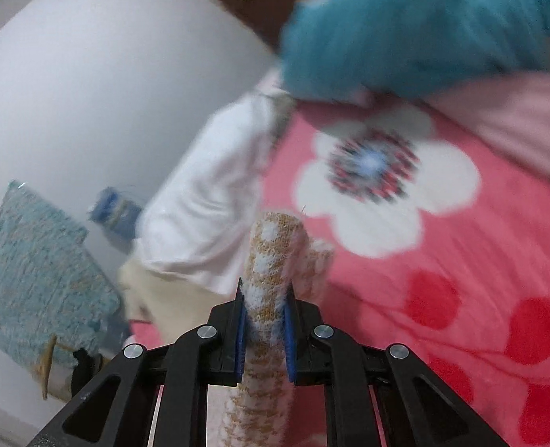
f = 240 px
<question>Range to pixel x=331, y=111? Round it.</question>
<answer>0.39 m</answer>
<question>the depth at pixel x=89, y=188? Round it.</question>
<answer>1.25 m</answer>
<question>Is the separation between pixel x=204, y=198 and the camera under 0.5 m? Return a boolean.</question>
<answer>true</answer>
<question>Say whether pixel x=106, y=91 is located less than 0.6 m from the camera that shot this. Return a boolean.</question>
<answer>false</answer>
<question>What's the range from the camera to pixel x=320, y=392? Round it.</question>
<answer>0.16 m</answer>
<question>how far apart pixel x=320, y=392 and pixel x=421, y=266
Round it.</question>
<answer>0.13 m</answer>
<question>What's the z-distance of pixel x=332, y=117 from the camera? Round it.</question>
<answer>0.38 m</answer>
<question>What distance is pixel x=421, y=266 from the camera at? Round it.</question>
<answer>0.16 m</answer>
